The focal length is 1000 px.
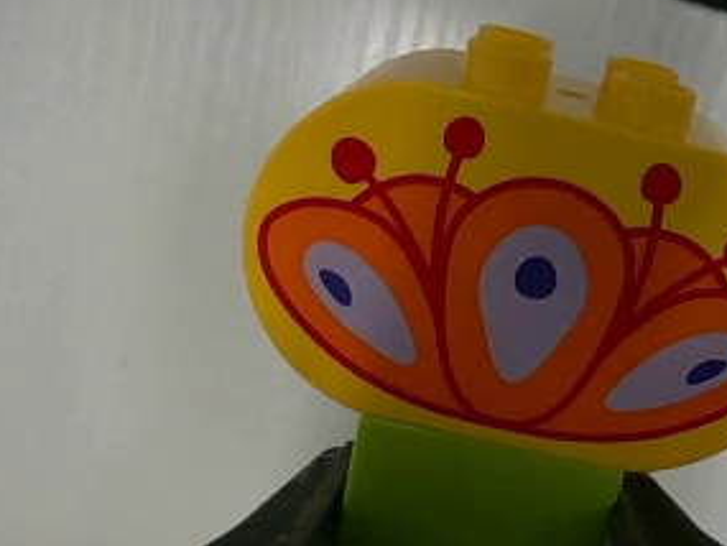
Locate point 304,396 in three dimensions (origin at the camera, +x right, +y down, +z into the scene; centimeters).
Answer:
(-1.3, 2.8, 22.9)

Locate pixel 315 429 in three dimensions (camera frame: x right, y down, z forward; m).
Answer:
(-0.011, 0.036, 0.230)

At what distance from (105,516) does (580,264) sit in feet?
0.552

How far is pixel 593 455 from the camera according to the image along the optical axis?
111 mm

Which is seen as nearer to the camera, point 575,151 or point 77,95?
point 575,151

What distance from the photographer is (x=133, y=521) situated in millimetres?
239

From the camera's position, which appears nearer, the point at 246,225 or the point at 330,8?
the point at 246,225

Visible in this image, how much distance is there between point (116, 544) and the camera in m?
0.240

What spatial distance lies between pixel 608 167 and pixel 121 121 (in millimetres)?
148

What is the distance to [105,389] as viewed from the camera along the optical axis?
235 millimetres

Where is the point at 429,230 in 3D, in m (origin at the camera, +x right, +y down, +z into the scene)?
(0.007, -0.004, 0.106)

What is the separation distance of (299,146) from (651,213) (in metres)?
0.037

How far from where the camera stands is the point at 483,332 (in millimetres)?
108

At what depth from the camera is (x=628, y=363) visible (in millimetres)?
106

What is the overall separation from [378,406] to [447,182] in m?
0.027

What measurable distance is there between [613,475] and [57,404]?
0.158 meters

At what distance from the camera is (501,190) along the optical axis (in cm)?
10.3

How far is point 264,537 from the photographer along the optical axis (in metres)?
0.108

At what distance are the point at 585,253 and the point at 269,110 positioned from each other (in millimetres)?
130

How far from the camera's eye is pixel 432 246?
106 millimetres

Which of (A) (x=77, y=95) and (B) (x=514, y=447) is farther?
(A) (x=77, y=95)
